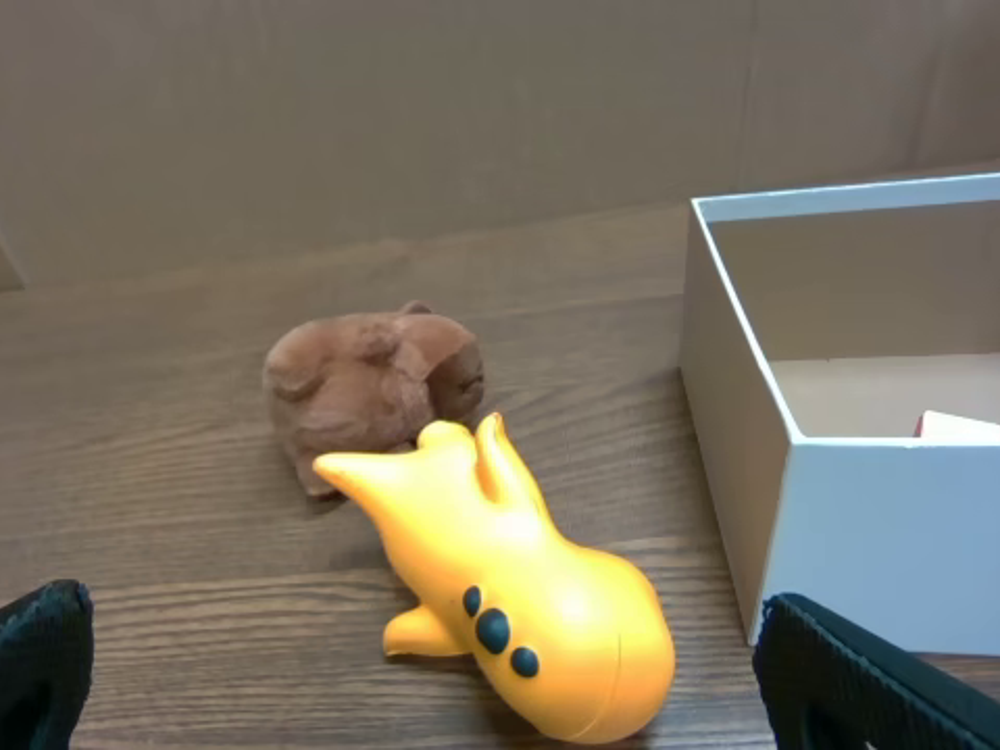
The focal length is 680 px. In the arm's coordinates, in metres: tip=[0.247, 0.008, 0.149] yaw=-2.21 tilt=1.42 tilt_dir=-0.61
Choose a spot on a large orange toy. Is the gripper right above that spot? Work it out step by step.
Large orange toy: pixel (542, 605)
Spot straight below the gripper: below the picture
Gap right in the picture ≈ 0.021 m
Gap up in the picture ≈ 0.071 m
Picture right, in the arm's axes = (cos(yaw), sin(yaw)) = (cos(-2.21), sin(-2.21)) = (-0.597, -0.803)
Picture up, in the arm's axes = (-sin(yaw), cos(yaw)) = (0.803, -0.597)
Move = gap right · picture right + gap up · picture up = 0.021 · (-0.597, -0.803) + 0.071 · (0.803, -0.597) = (0.044, -0.059) m
Goal = tip + move = (0.247, 0.008) + (0.044, -0.059) = (0.291, -0.051) m
Length of the move = √(0.044² + (-0.059)²) = 0.074 m
Lined up (within 0.02 m)? 0.074 ≥ 0.02, so no
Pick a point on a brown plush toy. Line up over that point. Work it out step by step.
Brown plush toy: pixel (371, 373)
Spot straight below the gripper: below the picture
Gap right in the picture ≈ -0.043 m
Gap up in the picture ≈ 0.211 m
Picture right, in the arm's axes = (cos(yaw), sin(yaw)) = (cos(-2.21), sin(-2.21)) = (-0.597, -0.803)
Picture up, in the arm's axes = (-sin(yaw), cos(yaw)) = (0.803, -0.597)
Move = gap right · picture right + gap up · picture up = -0.043 · (-0.597, -0.803) + 0.211 · (0.803, -0.597) = (0.195, -0.091) m
Goal = tip + move = (0.247, 0.008) + (0.195, -0.091) = (0.442, -0.083) m
Length of the move = √(0.195² + (-0.091)²) = 0.215 m
Lined up before moving (within 0.02 m)? 0.215 ≥ 0.02, so no
